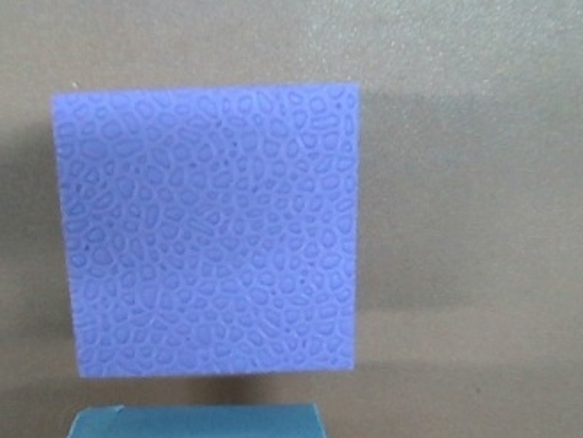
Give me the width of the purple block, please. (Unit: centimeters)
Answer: 5.8 cm
